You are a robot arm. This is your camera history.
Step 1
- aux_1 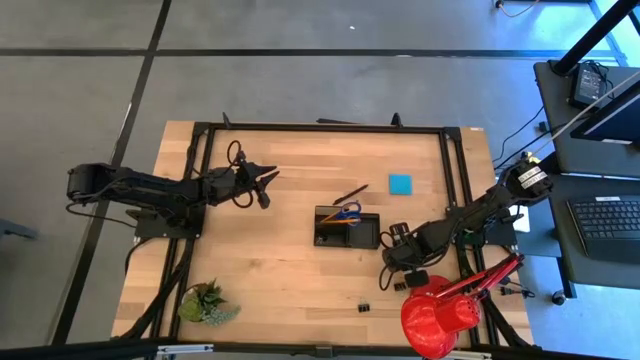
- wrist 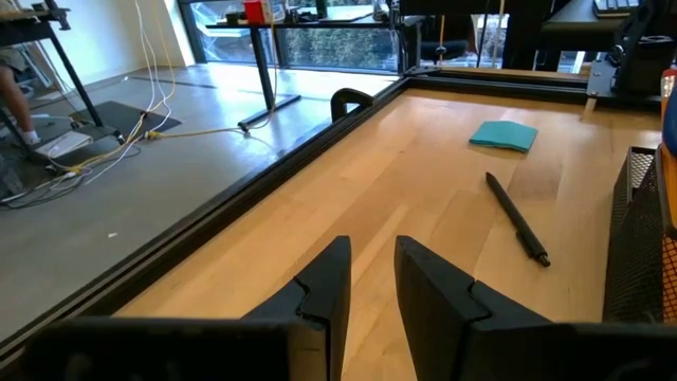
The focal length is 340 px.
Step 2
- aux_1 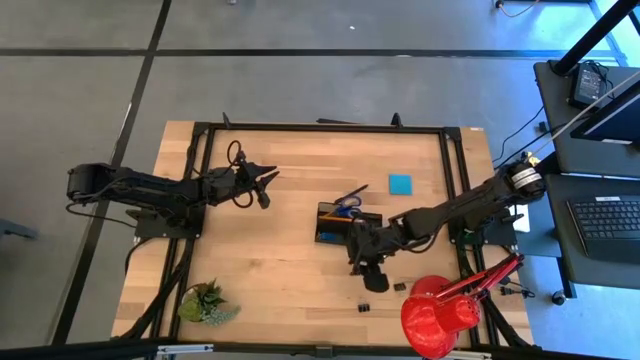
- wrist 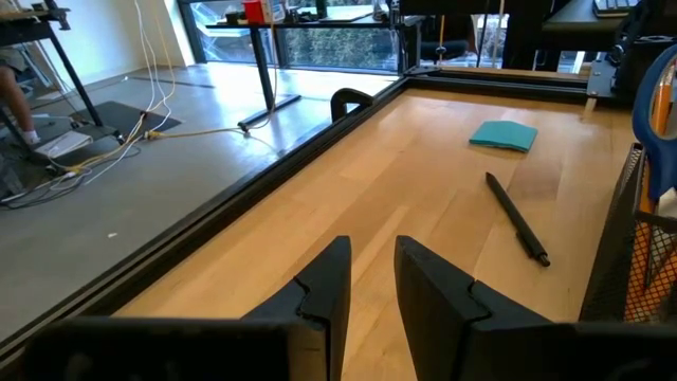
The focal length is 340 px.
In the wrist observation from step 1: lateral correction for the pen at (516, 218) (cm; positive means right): 15.7
